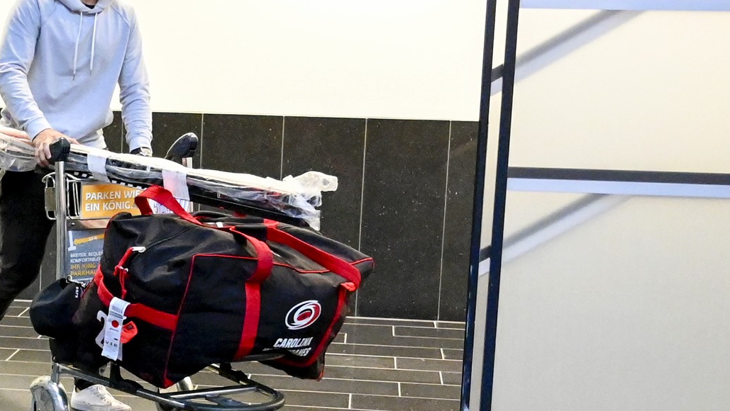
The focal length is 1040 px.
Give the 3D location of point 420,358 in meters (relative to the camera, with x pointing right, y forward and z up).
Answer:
(0.24, 4.50, -0.66)

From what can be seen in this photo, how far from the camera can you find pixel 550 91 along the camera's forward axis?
124 inches

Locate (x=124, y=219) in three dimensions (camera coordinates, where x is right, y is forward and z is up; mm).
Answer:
(-655, 2804, -38)

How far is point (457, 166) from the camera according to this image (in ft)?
16.8

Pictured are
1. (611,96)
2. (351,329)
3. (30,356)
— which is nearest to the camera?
(611,96)

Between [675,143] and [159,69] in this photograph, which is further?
[159,69]

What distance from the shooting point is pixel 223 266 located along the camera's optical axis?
264 cm

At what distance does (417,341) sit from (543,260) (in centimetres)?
167

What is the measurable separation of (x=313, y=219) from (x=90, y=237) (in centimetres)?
69

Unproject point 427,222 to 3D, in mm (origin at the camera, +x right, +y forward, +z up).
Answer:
(309, 5181, -86)

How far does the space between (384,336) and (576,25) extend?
2169 mm

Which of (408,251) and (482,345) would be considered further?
(408,251)

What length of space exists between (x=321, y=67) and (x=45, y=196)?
7.48 ft

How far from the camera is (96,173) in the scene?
2882mm

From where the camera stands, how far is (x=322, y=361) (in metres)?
2.97

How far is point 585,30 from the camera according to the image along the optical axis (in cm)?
313

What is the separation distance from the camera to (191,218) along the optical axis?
9.27 ft

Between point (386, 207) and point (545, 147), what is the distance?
2057mm

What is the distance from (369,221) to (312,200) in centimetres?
230

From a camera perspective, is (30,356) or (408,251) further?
(408,251)

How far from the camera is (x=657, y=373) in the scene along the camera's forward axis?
3266 millimetres

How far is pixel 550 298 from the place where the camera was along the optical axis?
325cm

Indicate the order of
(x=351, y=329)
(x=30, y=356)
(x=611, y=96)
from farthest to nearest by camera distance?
1. (x=351, y=329)
2. (x=30, y=356)
3. (x=611, y=96)
